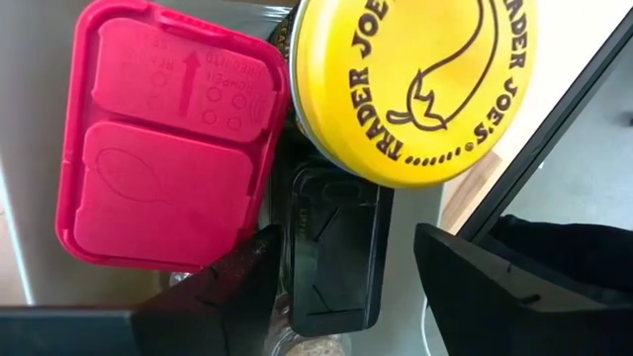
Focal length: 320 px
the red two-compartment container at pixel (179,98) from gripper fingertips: 2.7 in
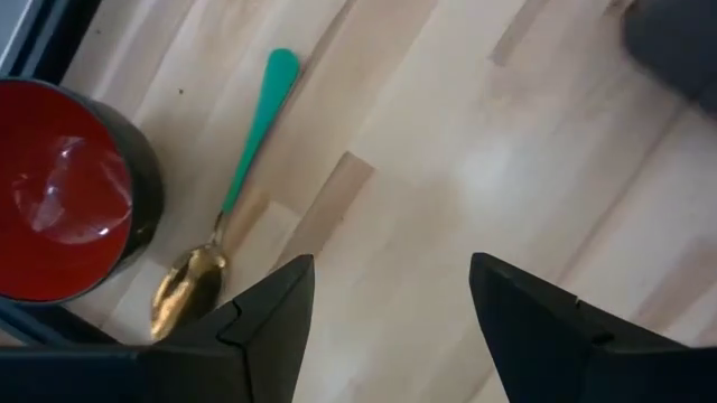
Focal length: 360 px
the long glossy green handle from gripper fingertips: 6.7 in
